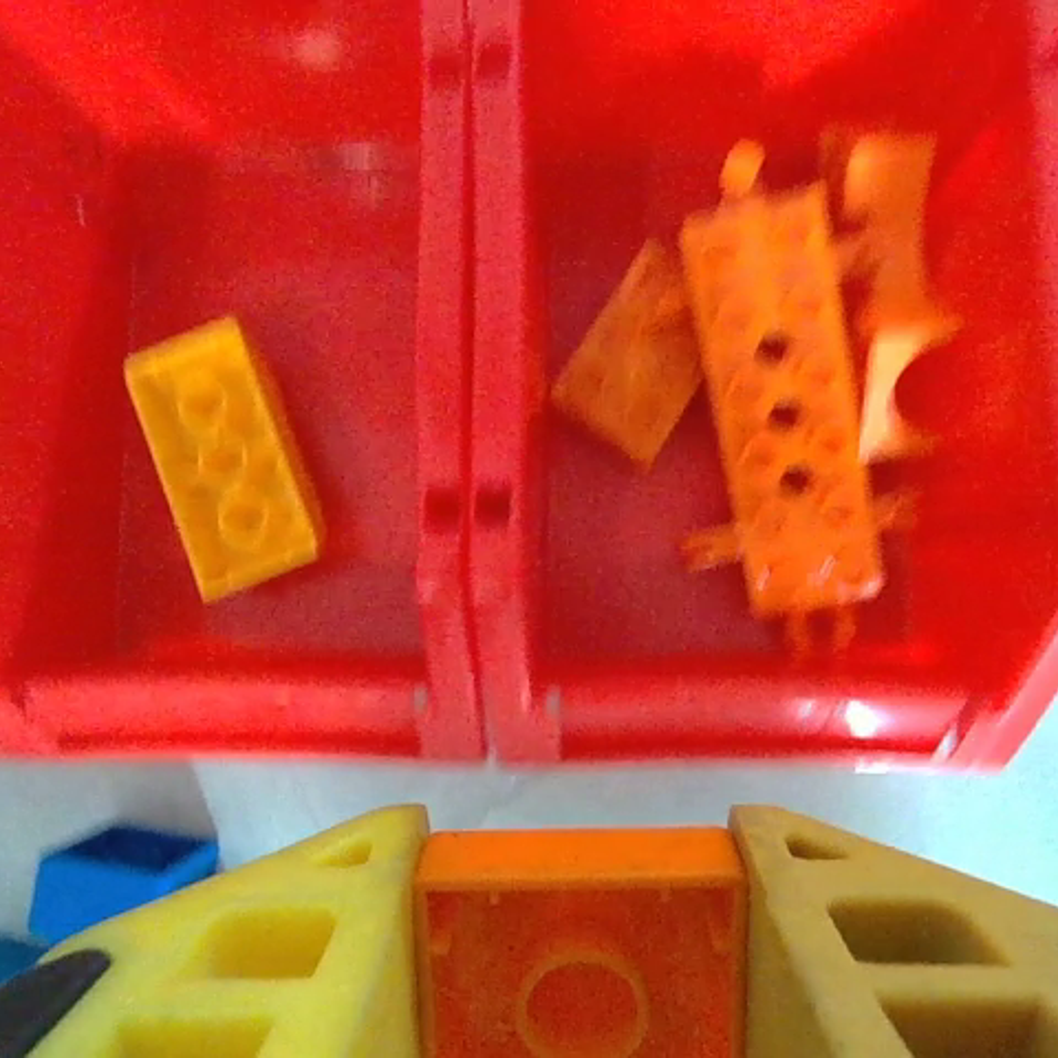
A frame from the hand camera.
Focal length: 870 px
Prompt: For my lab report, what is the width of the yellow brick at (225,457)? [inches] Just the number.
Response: 1.4

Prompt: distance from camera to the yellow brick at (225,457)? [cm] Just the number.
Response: 22.2

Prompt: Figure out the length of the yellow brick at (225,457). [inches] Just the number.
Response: 2.7

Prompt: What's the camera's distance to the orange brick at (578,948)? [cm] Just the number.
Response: 7.6

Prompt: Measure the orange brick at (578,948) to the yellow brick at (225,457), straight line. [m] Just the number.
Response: 0.180

